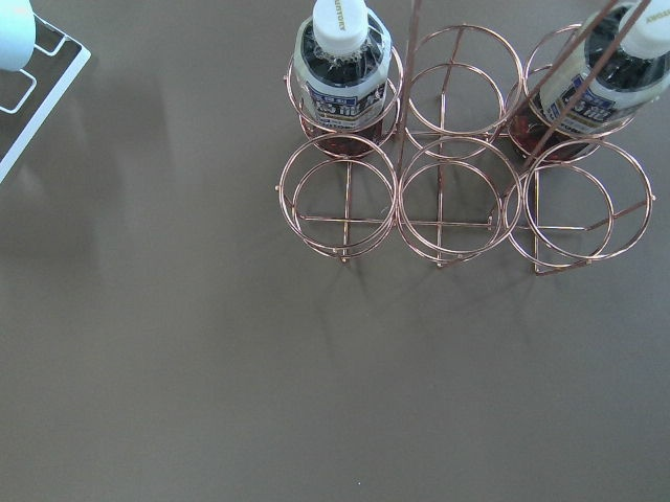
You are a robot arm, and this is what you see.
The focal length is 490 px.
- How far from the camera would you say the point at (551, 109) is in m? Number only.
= 0.340
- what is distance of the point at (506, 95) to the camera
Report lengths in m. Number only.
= 0.467
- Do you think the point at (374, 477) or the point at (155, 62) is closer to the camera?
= point at (374, 477)
